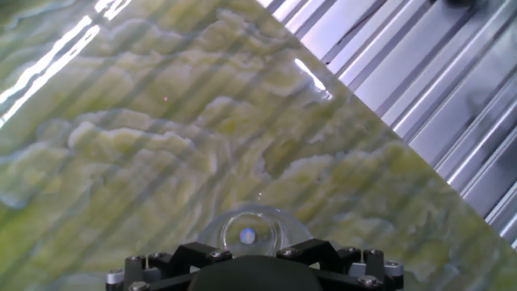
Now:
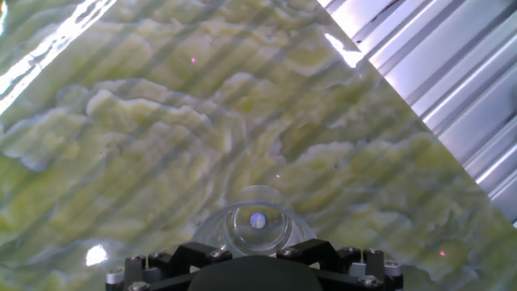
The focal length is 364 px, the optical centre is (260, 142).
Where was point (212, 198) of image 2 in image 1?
[200, 220]
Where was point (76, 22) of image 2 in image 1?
[54, 59]
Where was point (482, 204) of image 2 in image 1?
[455, 203]
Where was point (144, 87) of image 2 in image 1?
[126, 117]
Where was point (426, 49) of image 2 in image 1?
[388, 66]
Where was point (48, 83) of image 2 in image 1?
[28, 119]
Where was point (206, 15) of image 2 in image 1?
[184, 46]
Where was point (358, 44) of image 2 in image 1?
[327, 65]
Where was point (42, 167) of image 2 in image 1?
[23, 204]
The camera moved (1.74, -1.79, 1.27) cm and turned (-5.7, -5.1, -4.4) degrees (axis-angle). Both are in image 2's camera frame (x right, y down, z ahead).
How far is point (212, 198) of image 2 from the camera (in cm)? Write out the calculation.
Same point in image 1: (200, 220)
Lens distortion: small
With the camera's turn undone = (200, 220) rotated by (5.7, 5.1, 4.4) degrees = (229, 179)
Shift in y = 179 − 198 = -19 px
Pixels from centre = 179 − 142 = 37 px
Depth = (focal length × move down − pixels from centre × move ahead) / shift = (364 × (-1.79) − 37 × 1.27) / (-19) = (-651.56 − 46.99) / (-19) = -698.55 / (-19) = 36.8 cm
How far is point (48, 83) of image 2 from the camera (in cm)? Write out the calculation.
Same point in image 1: (28, 119)
Lens distortion: small
With the camera's turn undone = (28, 119) rotated by (5.7, 5.1, 4.4) degrees = (72, 68)
Shift in x = 72 − 48 = 24 px
Pixels from centre = 72 − 260 = -188 px
Depth = (focal length × move right − pixels from centre × move ahead) / shift = (364 × 1.74 − (-188) × 1.27) / 24 = (633.36 − (-238.76)) / 24 = 872.12 / 24 = 36.3 cm
